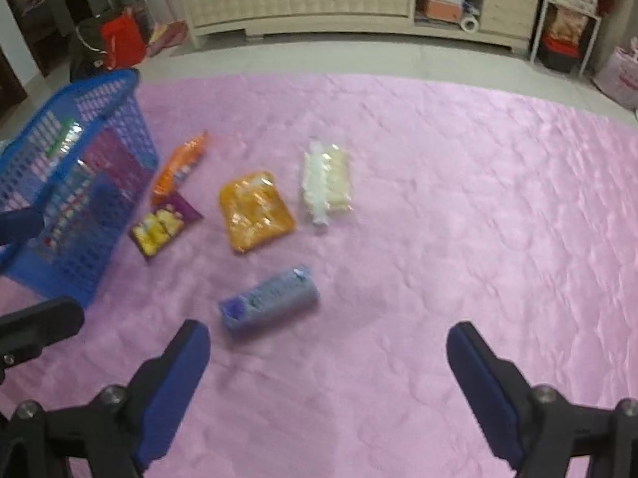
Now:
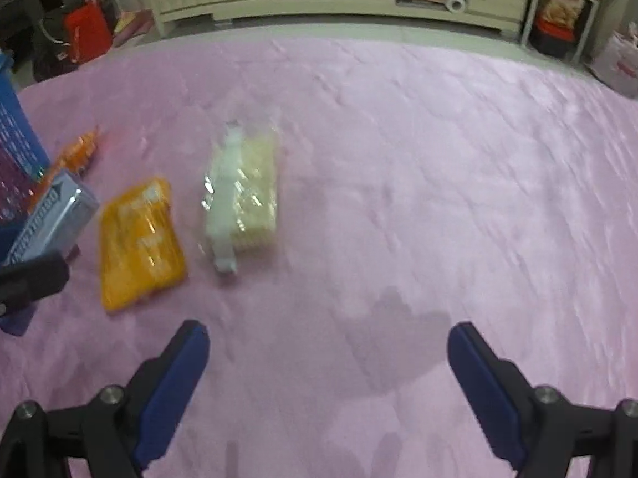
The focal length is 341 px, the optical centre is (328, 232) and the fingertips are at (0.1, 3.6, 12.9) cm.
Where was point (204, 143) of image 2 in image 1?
[292, 149]
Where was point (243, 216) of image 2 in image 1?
[329, 196]
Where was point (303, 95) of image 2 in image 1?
[356, 119]
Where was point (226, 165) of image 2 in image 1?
[315, 165]
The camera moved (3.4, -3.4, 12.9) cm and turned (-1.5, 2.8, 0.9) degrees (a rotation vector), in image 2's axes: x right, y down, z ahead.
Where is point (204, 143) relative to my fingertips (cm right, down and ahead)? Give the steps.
Match in image 1: (292, 149)
Lens distortion: too large to triangulate
Estimated depth ~ 24.1 cm
Right of the camera ~ -9.4 cm
Down from the camera ~ -6.8 cm
From the fingertips = (right, down, depth) - fingertips = (-9.4, -6.8, 24.1) - (0.1, 3.6, 12.9) = (-9.5, -10.4, 11.2) cm
Between the fingers? no
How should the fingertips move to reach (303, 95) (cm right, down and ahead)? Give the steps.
Match in image 1: (356, 119)
Lens distortion: too large to triangulate
Estimated depth ~ 26.5 cm
Right of the camera ~ -2.0 cm
Down from the camera ~ -11.3 cm
From the fingertips = (right, down, depth) - fingertips = (-2.0, -11.3, 26.5) - (0.1, 3.6, 12.9) = (-2.1, -14.9, 13.6) cm
Between the fingers? no
